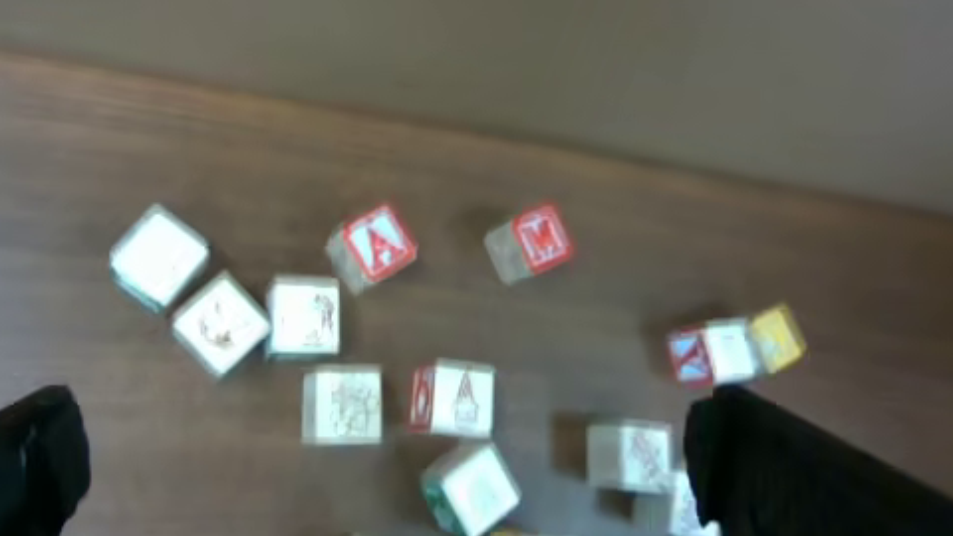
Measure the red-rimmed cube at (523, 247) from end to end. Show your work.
Real span ≈ 4.3 cm
Edge pixels: (493, 263), (564, 227)
Span in the image = sqrt((564 - 493)^2 + (263 - 227)^2) = 80 px
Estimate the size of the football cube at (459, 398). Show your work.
Real span ≈ 3.7 cm
Edge pixels: (414, 394), (493, 402)
Span in the image = sqrt((493 - 414)^2 + (402 - 394)^2) = 79 px
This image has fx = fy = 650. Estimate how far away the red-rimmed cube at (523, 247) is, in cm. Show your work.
Distance = focal length * real span / span in the image = 650 * 4.3 / 80 = 34.9 cm
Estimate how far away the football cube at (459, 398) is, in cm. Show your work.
Distance = focal length * real span / span in the image = 650 * 3.7 / 79 = 30.4 cm
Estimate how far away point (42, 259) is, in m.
0.288
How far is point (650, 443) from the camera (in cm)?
32.3
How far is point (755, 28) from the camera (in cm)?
29.8
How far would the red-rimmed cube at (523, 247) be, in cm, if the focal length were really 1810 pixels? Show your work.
Distance = focal length * real span / span in the image = 1810 * 4.3 / 80 = 97.3 cm
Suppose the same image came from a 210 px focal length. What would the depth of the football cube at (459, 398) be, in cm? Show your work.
Distance = focal length * real span / span in the image = 210 * 3.7 / 79 = 9.8 cm
